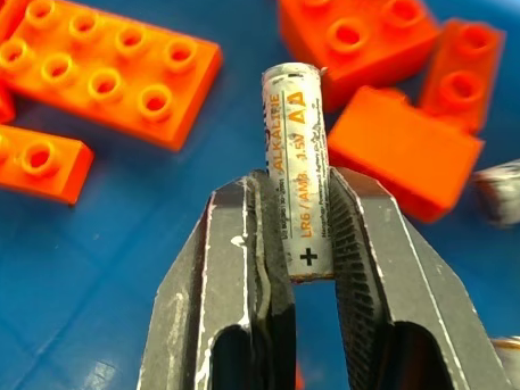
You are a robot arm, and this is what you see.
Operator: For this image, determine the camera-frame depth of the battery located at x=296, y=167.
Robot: About 9.2 centimeters
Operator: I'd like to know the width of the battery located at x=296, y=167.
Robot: About 1.2 centimeters
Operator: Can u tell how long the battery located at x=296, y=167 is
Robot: About 4.5 centimeters
